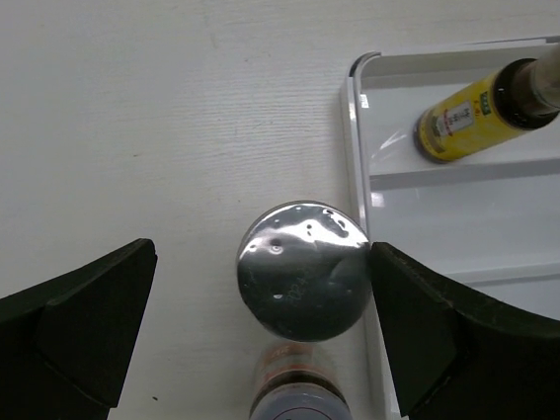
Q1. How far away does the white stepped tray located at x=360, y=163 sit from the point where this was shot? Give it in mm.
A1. 265

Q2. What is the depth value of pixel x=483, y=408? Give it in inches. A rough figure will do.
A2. 3

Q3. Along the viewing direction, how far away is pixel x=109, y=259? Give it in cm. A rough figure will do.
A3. 12

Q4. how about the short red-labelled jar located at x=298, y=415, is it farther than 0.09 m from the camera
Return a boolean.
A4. True

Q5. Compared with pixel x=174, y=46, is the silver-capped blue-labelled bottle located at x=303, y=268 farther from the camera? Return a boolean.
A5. False

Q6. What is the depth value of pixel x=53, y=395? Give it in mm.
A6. 85

